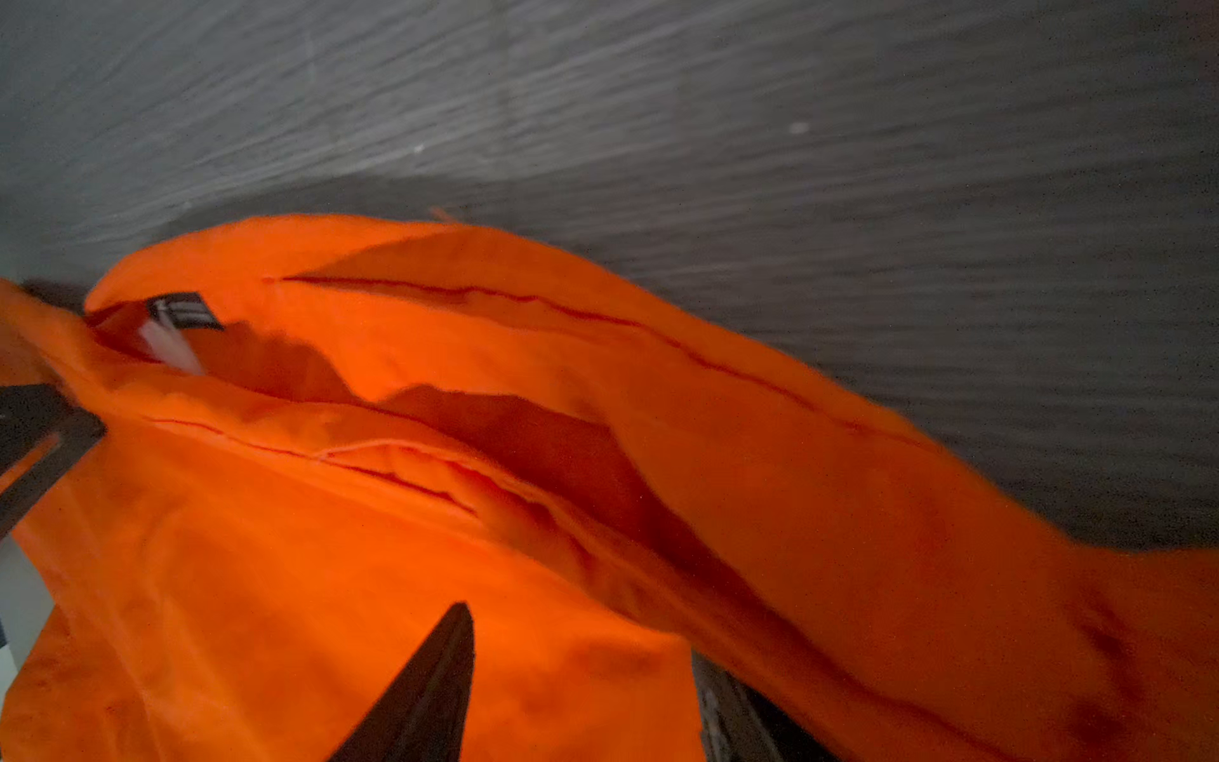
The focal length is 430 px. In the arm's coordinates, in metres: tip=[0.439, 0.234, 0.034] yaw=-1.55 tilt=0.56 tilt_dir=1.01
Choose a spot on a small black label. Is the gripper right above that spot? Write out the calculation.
Small black label: pixel (185, 310)
Going straight down, the gripper lands at: (592, 609)
Gap right in the image: about -0.157 m
Gap up in the image: about 0.064 m
Image right, in the arm's axes = (cos(yaw), sin(yaw)) = (cos(-1.55), sin(-1.55)) = (0.021, -1.000)
Image up, in the arm's axes = (-sin(yaw), cos(yaw)) = (1.000, 0.021)
Move = gap right * image right + gap up * image up = -0.157 * (0.021, -1.000) + 0.064 * (1.000, 0.021) = (0.061, 0.158) m
Goal = tip + move = (0.439, 0.234) + (0.061, 0.158) = (0.500, 0.392) m
Distance to move = sqrt(0.061^2 + 0.158^2) = 0.169 m
Lined up (within 0.02 m)? 0.169 >= 0.02, so no
